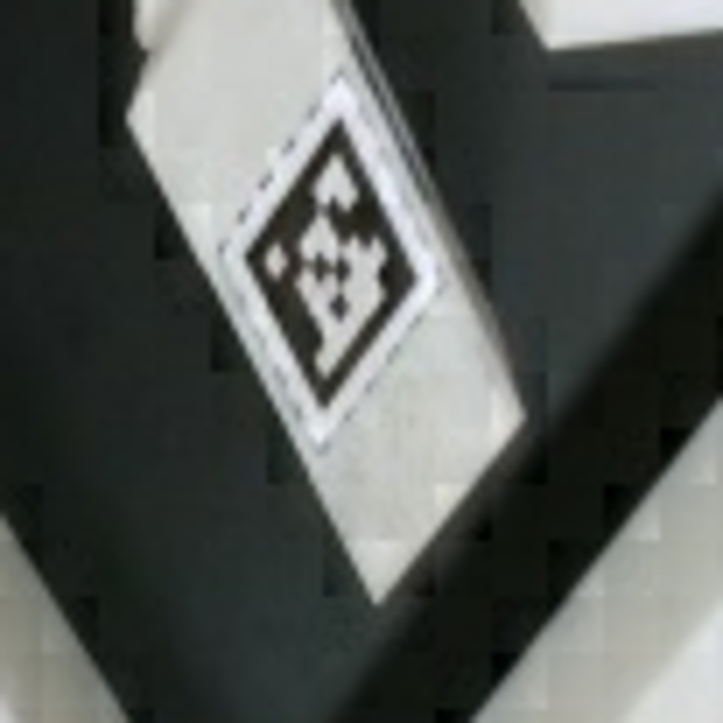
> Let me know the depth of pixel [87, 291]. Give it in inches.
8.0 inches
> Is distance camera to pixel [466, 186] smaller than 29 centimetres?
Yes
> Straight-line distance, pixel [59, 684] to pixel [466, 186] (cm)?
9.1 centimetres
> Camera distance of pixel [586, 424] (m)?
0.215 metres
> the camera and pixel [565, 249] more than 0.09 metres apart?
Yes
